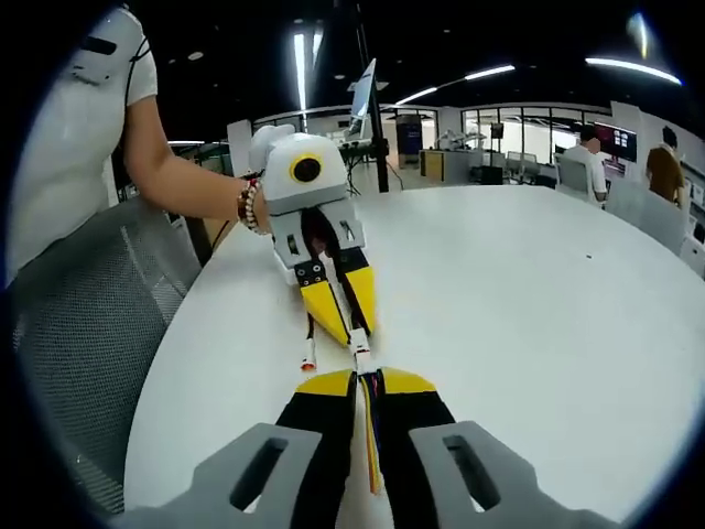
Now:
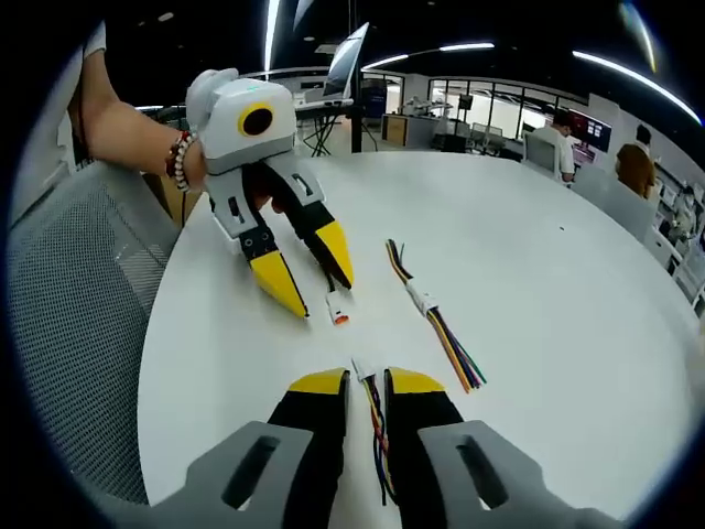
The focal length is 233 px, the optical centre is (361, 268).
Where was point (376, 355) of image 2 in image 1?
hidden
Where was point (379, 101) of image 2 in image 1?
[415, 137]
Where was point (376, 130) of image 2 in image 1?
[414, 167]
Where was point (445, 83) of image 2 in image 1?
[476, 113]
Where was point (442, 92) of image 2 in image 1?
[474, 122]
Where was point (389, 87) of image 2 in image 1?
[423, 122]
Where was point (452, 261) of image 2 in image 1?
[448, 310]
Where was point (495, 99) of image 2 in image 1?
[525, 124]
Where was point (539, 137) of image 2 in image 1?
[570, 157]
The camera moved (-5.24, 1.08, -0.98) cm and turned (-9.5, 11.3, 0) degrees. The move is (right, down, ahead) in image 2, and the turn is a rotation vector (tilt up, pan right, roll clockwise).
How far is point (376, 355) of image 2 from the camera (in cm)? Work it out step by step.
Same point in image 1: hidden, so can't triangulate
Estimated depth ≈ 14.2 cm
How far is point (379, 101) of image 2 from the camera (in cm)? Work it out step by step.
Same point in image 1: (415, 137)
Lens distortion: too large to triangulate
Estimated depth ≈ 479.9 cm
